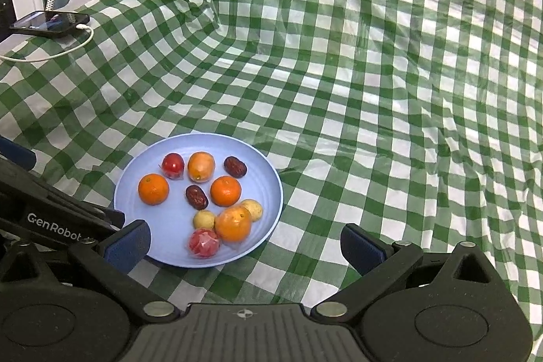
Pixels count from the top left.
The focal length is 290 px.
Query: When the phone is moved over to the cloth @ (373, 42), does it end up farther from the camera or closer to it?
1) farther 2) closer
Result: 1
Query: Left or right: which way does the red tomato @ (173, 166) travel to reach the cloth @ (373, 42) in this shot?
1) right 2) left
Result: 1
Query: Getting the cloth @ (373, 42) to the phone means moving it which way on screen, right or left?
1) left 2) right
Result: 1
Query: Which direction, right or left, would a robot push the cloth @ (373, 42) to get it to the light blue plate @ (168, 221)?
1) left 2) right
Result: 1
Query: Work out the camera-relative left/right, up/down and forward/back move that takes the red tomato @ (173, 166) to the spot where the orange fruit @ (153, 189) is.
1) 1.6 cm left, 2.6 cm down, 3.5 cm back 2) 1.6 cm left, 2.6 cm up, 3.5 cm back
Result: 1
Query: I need to know whether the red tomato @ (173, 166) is too wide for fingers that open to 1 cm. Is it?
1) No 2) Yes
Result: 2
Query: Seen from the camera, does the light blue plate @ (168, 221) appear farther or closer than the cloth @ (373, 42)?
1) farther 2) closer
Result: 2
Query: To get to the cloth @ (373, 42), does the light blue plate @ (168, 221) need to travel up or down in the frame?
1) down 2) up
Result: 2
